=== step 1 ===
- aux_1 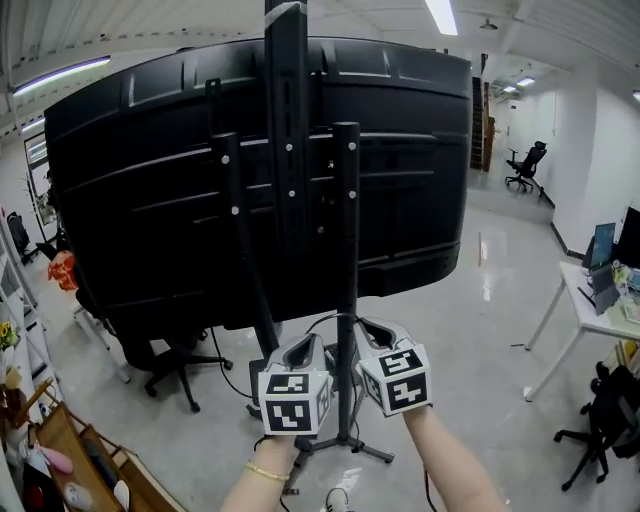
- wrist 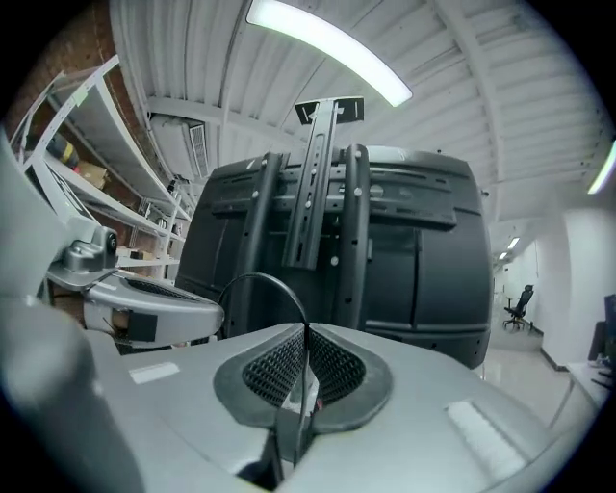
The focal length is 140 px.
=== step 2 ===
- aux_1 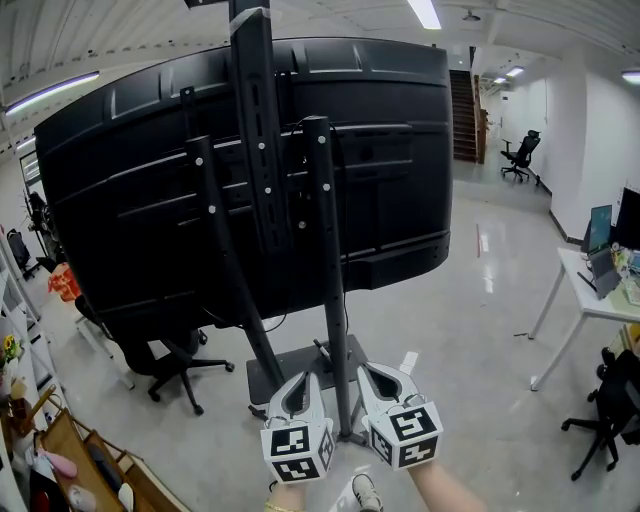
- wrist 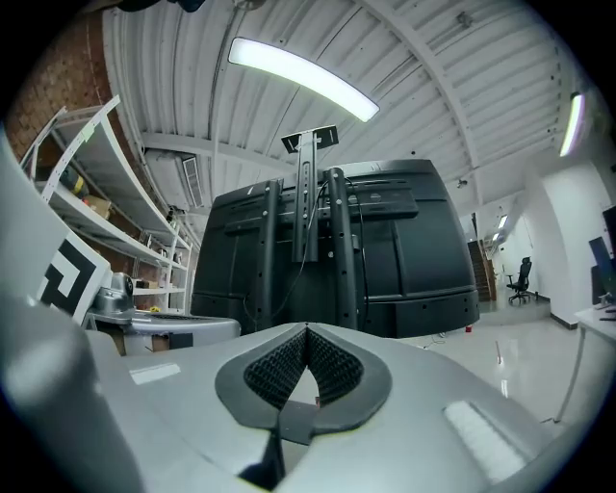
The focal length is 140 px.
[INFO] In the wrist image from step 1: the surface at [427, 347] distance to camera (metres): 0.239
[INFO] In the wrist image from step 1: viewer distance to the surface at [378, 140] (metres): 1.439
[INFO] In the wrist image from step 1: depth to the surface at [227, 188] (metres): 0.414
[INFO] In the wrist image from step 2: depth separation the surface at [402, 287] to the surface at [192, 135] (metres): 0.894
